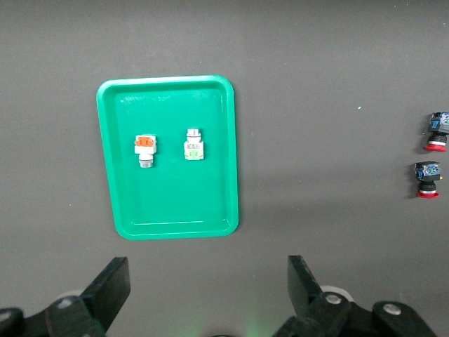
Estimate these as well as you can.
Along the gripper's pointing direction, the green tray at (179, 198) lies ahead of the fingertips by 43.1 centimeters.
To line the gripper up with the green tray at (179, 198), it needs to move 9.3 centimeters to the left.
